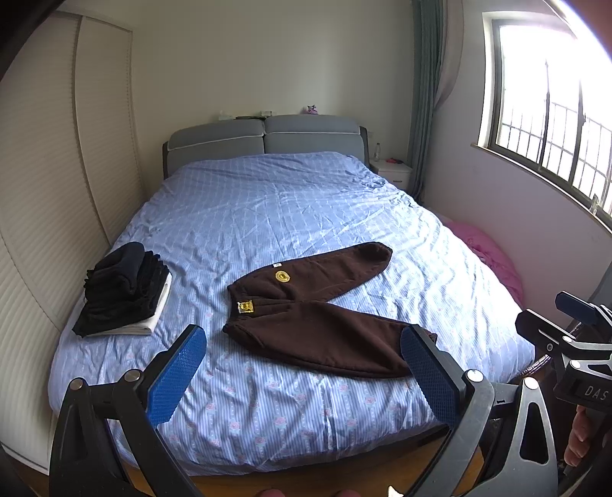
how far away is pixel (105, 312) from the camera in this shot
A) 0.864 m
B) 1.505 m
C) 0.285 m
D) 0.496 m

D

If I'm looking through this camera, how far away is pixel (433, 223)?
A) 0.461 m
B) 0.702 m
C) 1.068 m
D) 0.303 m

C

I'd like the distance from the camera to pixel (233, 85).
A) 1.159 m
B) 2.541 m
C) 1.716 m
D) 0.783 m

C

